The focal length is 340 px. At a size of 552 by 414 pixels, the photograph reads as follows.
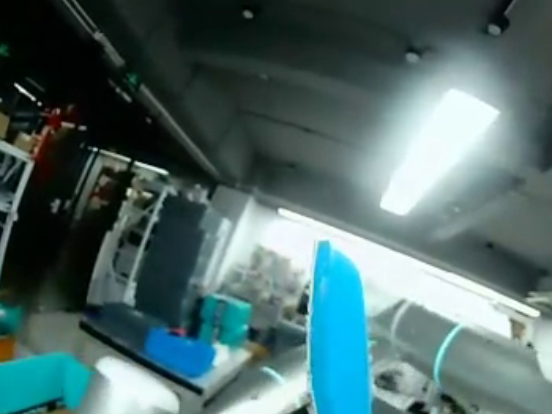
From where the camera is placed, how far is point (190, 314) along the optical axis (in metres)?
1.919

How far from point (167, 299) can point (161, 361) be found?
17.78 inches

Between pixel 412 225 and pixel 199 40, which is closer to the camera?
pixel 199 40

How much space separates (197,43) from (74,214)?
2.609 metres

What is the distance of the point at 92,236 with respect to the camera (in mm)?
4125

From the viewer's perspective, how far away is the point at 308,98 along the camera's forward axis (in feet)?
11.472

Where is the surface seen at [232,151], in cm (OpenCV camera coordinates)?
(-68.8, -86.7, 514.1)

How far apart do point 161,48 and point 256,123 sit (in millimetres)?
1826

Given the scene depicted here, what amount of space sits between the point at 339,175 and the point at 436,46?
2806mm

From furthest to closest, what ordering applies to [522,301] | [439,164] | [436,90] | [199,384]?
[522,301], [436,90], [439,164], [199,384]

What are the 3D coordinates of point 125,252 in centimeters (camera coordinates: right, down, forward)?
(-208.4, 51.1, 422.8)

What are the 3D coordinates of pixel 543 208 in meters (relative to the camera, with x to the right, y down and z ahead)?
(2.729, -0.134, 2.675)

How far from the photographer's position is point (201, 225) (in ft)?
6.318

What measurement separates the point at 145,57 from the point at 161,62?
207 millimetres

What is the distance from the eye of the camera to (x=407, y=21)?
199.5 cm

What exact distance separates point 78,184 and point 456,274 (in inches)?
220.87

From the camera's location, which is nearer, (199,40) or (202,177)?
(199,40)

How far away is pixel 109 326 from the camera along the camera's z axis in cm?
158.6

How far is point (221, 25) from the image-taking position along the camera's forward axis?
2.991 m

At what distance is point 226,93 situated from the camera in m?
4.194

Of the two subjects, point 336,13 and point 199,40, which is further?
point 199,40

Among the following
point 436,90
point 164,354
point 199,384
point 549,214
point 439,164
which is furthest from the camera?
point 549,214

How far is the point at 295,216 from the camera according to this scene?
5.349 meters
